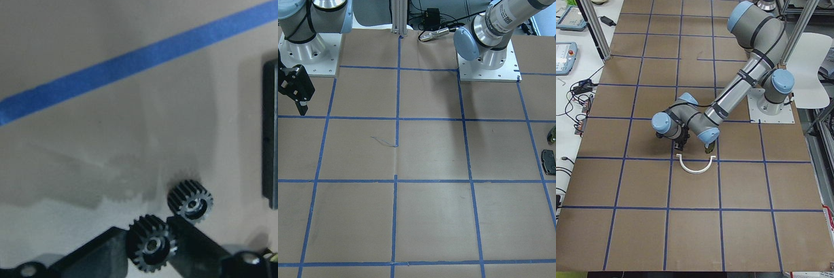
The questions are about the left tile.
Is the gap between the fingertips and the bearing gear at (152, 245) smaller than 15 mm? Nope.
